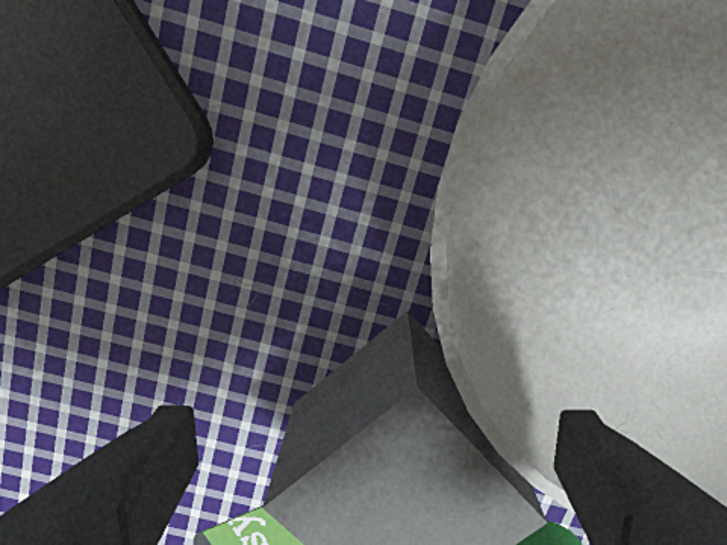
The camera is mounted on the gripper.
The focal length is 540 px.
Now determine: the bowl located at column 670, row 247 or the cube located at column 396, row 456, which is farther from the camera? -> the bowl
How far does the bowl located at column 670, row 247 sit from the cube located at column 396, row 456? -> 0.087 meters
Depth of the spot at pixel column 53, row 370 from the viewer? -> 0.154 meters
Looking at this photo, what's the depth of the spot at pixel column 570, row 197? -> 0.131 meters
